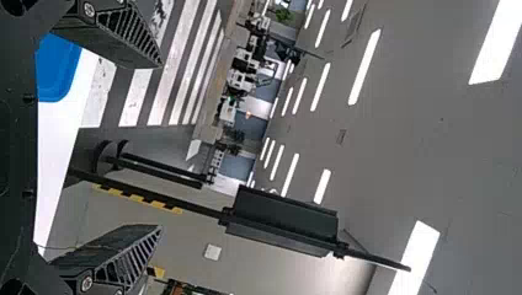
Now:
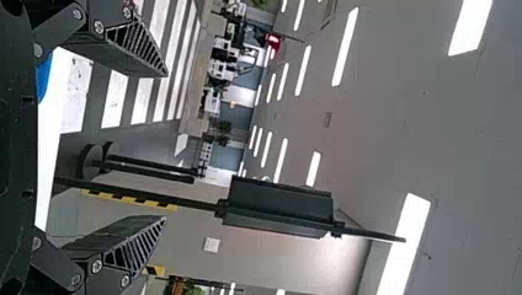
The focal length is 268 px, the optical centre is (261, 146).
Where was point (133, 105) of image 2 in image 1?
[151, 107]
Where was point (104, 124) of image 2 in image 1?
[121, 123]
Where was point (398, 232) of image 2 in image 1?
[403, 260]
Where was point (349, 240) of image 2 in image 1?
[351, 262]
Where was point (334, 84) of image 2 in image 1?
[350, 102]
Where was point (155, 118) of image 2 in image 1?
[171, 122]
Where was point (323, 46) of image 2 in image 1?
[342, 64]
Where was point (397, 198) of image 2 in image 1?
[404, 225]
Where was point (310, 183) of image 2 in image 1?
[318, 201]
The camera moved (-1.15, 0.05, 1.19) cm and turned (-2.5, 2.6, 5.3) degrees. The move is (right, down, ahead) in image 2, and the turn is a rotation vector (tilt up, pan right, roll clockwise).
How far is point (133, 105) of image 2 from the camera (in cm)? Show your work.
In image 1: (151, 107)
Lens distortion: small
Corrected for the turn = (151, 107) rotated by (2.5, -2.6, -5.3) degrees = (132, 105)
Disparity in x = 132 - 133 = -1 px, too small to triangulate
Estimated depth ~ 290.8 cm
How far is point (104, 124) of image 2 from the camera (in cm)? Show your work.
In image 1: (121, 123)
Lens distortion: small
Corrected for the turn = (121, 123) rotated by (2.5, -2.6, -5.3) degrees = (102, 124)
Disparity in x = 102 - 104 = -2 px, too small to triangulate
Estimated depth ~ 229.5 cm
